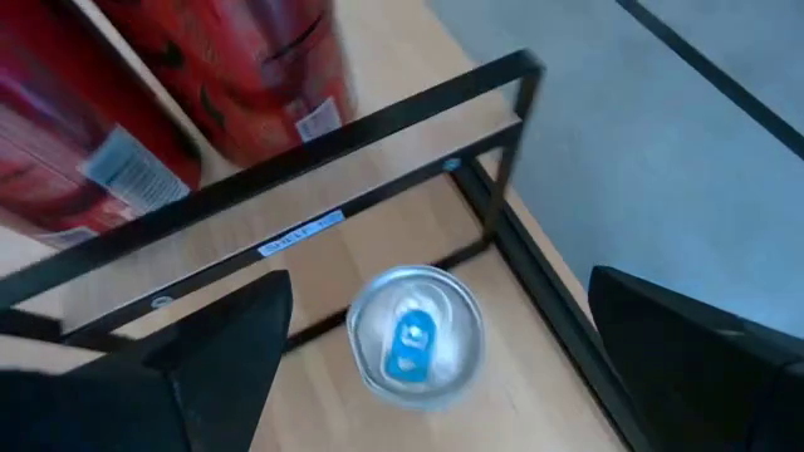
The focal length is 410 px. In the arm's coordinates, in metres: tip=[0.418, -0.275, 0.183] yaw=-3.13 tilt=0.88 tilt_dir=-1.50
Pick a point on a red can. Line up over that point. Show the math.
Red can: at (244, 55)
Going straight down, the gripper lands at: (441, 341)
Gap right in the picture ≈ -0.054 m
Gap up in the picture ≈ 0.064 m
Picture right, in the arm's axes = (cos(yaw), sin(yaw)) = (cos(-3.13), sin(-3.13)) = (-1.000, -0.012)
Picture up, in the arm's axes = (-sin(yaw), cos(yaw)) = (0.012, -1.000)
Move = gap right × picture right + gap up × picture up = -0.054 × (-1.000, -0.012) + 0.064 × (0.012, -1.000) = (0.055, -0.063) m
Goal = tip + move = (0.418, -0.275) + (0.055, -0.063) = (0.473, -0.338) m
Length of the move = √(0.055² + (-0.063)²) = 0.084 m
Lined up to begin with (within 0.02 m)? 0.084 ≥ 0.02, so no
